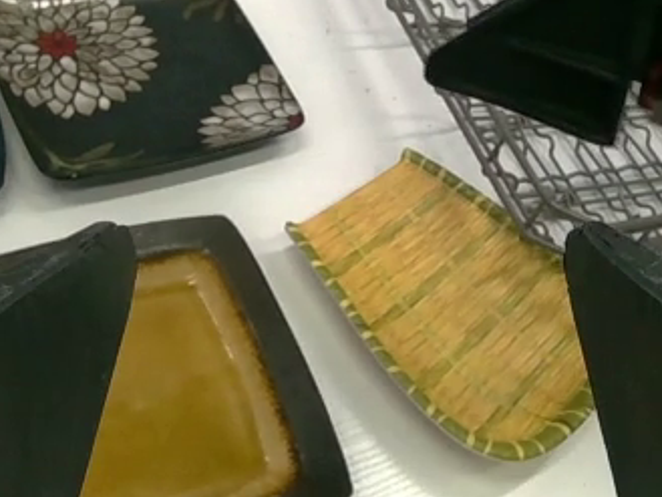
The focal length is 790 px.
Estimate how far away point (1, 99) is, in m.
0.519
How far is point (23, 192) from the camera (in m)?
0.482
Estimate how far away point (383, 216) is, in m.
0.538
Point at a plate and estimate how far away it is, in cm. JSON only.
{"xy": [129, 69], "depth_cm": 56.3}
